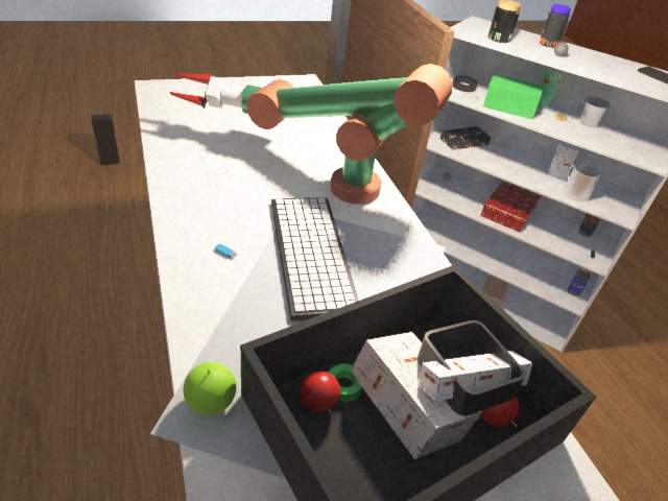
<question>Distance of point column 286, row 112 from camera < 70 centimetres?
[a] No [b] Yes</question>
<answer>a</answer>
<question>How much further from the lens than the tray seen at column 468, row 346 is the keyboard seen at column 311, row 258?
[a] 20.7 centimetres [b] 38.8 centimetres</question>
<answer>a</answer>
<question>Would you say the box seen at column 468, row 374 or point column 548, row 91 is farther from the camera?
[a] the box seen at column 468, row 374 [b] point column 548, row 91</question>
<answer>b</answer>
